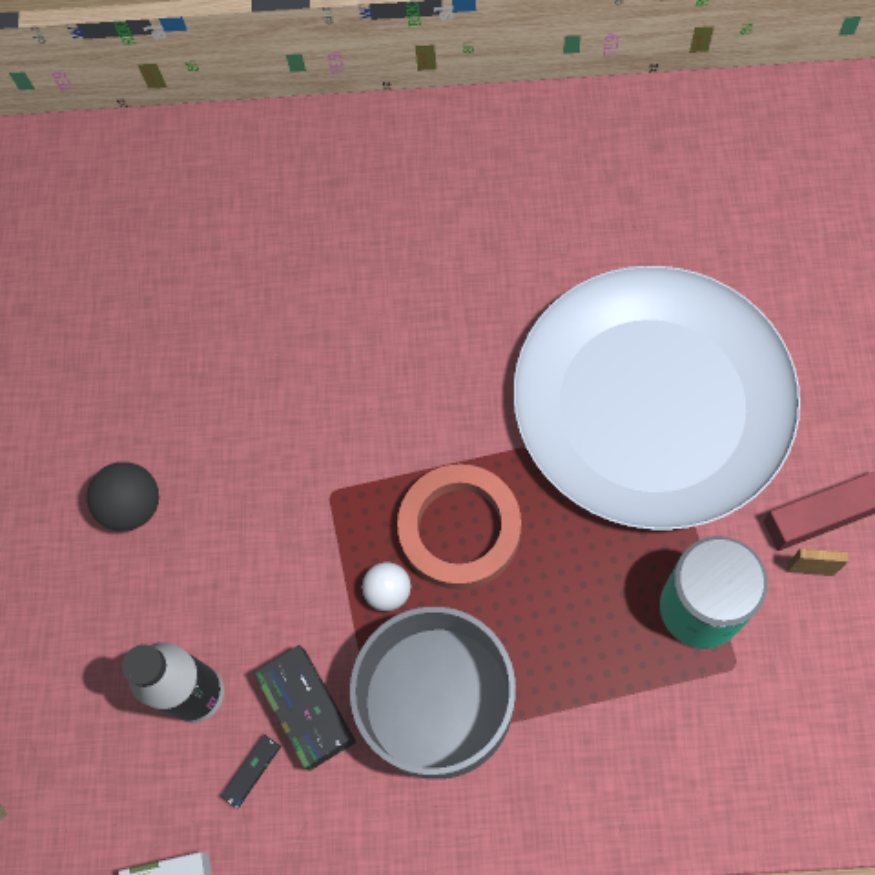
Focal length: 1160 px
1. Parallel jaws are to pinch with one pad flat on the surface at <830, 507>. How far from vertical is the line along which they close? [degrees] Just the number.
0
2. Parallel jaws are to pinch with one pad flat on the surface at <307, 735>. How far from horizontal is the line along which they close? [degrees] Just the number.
90
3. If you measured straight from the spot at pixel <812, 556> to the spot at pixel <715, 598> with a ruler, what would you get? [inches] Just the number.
5
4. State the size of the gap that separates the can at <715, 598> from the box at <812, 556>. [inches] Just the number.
2
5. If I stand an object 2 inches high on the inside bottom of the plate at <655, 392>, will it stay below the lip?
no
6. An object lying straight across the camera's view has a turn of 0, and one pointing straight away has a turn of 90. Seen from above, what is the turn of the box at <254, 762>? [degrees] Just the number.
56
